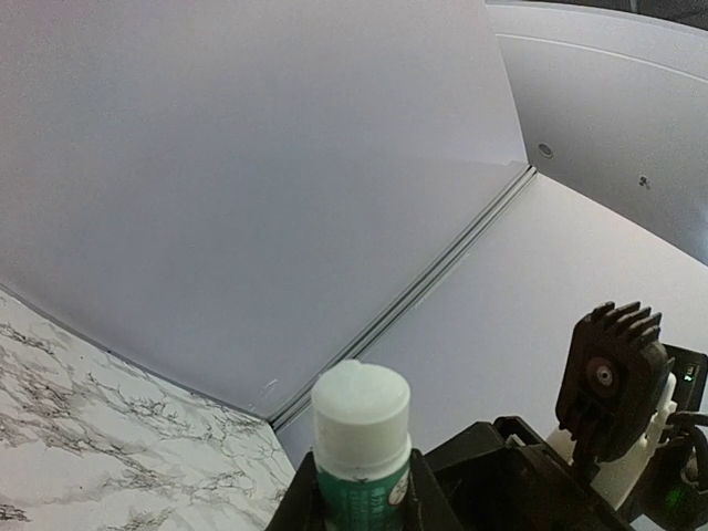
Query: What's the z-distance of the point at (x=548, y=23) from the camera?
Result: 59.1 in
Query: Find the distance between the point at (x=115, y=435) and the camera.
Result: 15.1 in
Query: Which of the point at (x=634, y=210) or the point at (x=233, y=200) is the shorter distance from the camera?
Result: the point at (x=233, y=200)
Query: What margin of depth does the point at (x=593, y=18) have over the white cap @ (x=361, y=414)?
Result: 47.4 in
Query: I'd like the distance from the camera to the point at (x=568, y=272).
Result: 29.1 in
